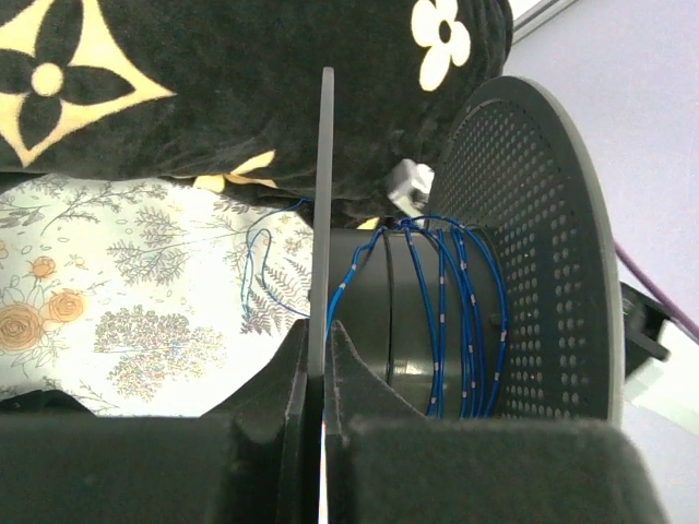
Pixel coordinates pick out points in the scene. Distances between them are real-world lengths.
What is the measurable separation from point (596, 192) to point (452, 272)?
0.057 meters

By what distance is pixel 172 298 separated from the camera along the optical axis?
46.1 cm

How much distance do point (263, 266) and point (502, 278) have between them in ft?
1.361

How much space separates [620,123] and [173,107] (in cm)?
69.9

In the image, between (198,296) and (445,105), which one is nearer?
(198,296)

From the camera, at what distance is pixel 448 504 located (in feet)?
0.099

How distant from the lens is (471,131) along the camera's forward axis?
193 mm

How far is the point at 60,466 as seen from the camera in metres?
0.030

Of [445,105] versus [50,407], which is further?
[445,105]

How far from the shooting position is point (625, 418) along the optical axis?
2.583 feet

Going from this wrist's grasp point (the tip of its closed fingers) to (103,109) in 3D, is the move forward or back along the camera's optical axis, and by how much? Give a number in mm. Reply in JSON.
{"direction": "forward", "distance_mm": 197}

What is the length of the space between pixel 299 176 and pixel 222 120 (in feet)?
0.414

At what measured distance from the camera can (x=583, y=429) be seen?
34 millimetres

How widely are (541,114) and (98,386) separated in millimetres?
407

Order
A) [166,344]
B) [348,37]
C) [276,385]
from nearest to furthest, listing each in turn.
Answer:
1. [276,385]
2. [348,37]
3. [166,344]

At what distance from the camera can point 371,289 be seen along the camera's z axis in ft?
0.517

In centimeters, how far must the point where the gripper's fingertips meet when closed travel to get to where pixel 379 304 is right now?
2.2

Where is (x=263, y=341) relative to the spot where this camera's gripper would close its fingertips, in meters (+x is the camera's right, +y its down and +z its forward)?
(-0.085, 0.067, 0.365)

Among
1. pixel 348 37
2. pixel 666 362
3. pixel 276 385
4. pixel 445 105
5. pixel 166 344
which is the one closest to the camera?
pixel 276 385

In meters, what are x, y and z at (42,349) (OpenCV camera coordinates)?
(-0.258, 0.074, 0.377)

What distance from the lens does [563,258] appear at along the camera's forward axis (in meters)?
0.121

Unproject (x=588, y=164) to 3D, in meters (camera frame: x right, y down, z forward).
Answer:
(0.057, -0.024, 0.116)

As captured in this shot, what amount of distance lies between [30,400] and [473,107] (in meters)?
0.372

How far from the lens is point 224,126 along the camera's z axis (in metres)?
0.398

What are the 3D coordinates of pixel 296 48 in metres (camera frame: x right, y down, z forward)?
(-0.045, -0.178, 0.389)

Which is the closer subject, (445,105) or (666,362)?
(666,362)

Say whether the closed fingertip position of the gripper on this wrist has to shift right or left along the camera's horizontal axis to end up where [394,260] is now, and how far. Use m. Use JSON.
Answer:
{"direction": "right", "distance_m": 0.025}
